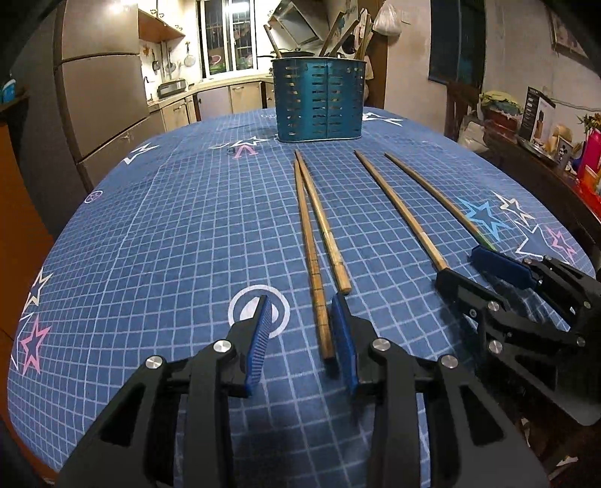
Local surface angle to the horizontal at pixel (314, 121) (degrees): 87
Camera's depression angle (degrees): 43
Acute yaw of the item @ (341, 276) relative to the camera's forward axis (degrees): 11
